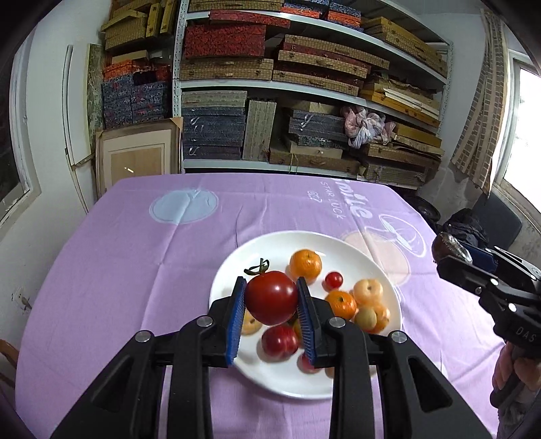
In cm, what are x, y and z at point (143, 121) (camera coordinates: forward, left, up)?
(103.4, 83.9, 70.8)

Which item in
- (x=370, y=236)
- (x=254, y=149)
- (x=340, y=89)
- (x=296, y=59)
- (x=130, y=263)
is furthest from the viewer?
(x=254, y=149)

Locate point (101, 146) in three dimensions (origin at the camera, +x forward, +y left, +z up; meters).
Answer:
(0.937, 1.111, 0.543)

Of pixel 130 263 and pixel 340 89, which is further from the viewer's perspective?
pixel 340 89

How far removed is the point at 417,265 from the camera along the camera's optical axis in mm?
361

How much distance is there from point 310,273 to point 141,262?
0.906 feet

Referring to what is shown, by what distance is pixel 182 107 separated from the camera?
3.333ft

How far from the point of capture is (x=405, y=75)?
3.312 ft

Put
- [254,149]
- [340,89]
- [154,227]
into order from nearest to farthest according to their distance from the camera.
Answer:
[154,227]
[340,89]
[254,149]

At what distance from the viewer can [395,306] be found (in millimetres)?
243

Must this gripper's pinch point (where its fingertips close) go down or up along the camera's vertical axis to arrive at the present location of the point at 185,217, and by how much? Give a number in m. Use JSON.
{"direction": "up", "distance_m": 0.058}

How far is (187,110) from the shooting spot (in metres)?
1.030

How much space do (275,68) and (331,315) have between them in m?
1.271

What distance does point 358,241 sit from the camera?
0.405 metres

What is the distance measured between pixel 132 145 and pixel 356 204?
125.8 cm

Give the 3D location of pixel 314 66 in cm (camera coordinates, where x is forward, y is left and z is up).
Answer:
(92.3, -25.0, 95.5)

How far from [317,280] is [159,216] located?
13.50 inches

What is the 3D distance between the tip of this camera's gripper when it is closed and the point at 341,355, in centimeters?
7.5

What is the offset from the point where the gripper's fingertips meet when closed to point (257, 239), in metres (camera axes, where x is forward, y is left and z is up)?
(0.189, 0.021, 0.018)

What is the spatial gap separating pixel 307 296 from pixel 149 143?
4.244ft

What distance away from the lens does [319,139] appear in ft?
3.911

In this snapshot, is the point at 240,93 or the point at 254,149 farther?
the point at 254,149

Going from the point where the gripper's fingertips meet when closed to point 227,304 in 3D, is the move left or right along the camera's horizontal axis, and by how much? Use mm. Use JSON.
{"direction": "left", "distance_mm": 21}

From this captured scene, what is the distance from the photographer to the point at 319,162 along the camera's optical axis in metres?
1.268

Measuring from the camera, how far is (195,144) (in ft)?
3.852

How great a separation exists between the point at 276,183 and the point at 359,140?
85.4 centimetres

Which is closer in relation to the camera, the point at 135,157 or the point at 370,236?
the point at 370,236
